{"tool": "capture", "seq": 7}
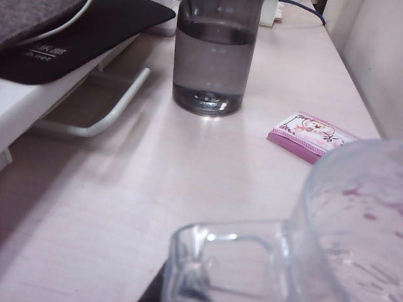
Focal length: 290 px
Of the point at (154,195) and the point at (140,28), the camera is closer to the point at (154,195).
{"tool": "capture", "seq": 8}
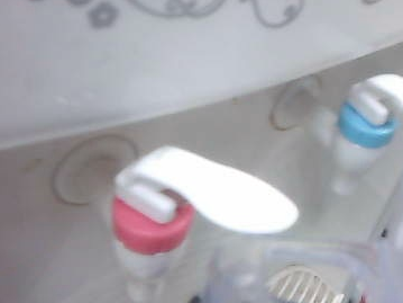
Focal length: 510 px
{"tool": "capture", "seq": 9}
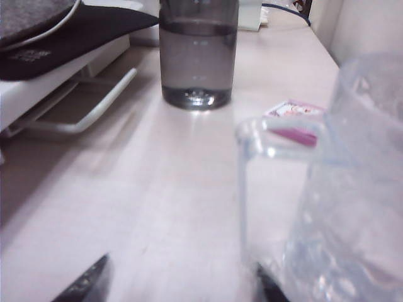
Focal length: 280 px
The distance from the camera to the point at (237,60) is 39 cm.
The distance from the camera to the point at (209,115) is 26 cm.
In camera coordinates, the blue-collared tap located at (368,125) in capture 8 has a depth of 21 cm.
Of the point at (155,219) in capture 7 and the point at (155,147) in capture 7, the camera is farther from the point at (155,147) in capture 7.
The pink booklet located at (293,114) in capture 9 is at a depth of 26 cm.
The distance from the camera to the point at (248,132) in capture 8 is 25 cm.
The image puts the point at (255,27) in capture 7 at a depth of 24 cm.
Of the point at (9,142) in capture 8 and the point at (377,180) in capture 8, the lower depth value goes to the point at (9,142) in capture 8.
